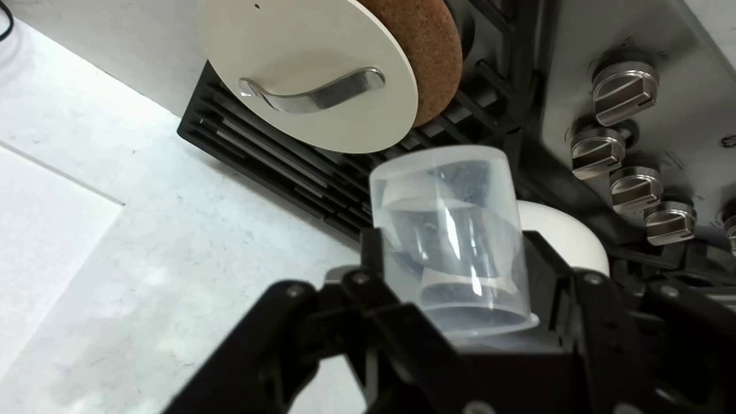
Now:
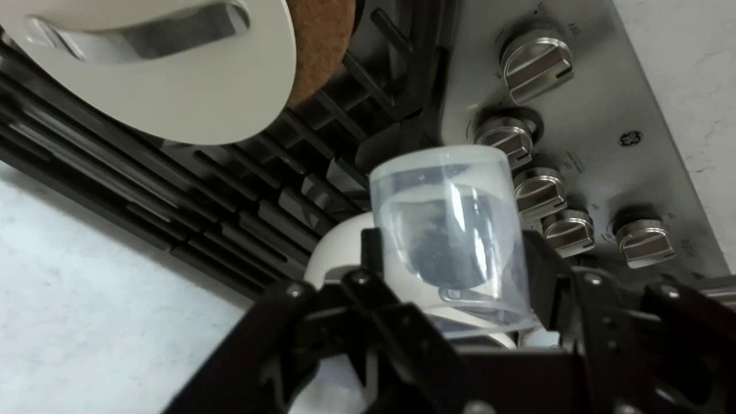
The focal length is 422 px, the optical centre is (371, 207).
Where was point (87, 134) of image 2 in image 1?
[271, 141]
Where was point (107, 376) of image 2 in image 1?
hidden
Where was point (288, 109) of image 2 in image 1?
[413, 128]
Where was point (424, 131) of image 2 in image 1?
[522, 142]
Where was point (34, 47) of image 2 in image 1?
[243, 97]
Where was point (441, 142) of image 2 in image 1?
[542, 147]
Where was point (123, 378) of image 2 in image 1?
hidden
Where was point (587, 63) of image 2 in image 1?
[680, 80]
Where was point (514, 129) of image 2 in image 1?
[607, 139]
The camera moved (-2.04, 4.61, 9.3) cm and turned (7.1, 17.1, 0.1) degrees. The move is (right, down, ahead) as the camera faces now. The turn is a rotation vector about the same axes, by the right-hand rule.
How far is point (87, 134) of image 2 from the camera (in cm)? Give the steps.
In image 1: (271, 141)
Lens distortion: small
Corrected for the turn = (271, 141) rotated by (-7.1, -17.1, -0.1) degrees = (125, 190)
Disparity in y = 190 - 134 = 56 px
Pixels from centre = 190 - 207 = -17 px
Depth = (focal length · move down - pixels from centre · move ahead) / disparity = (422 · 4.61 - (-17) · 9.3) / 56 = (1945.42 - (-158.1)) / 56 = 2103.52 / 56 = 37.6 cm
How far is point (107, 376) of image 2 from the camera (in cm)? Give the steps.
In image 1: hidden, so can't triangulate
Estimated depth ≈ 47.9 cm
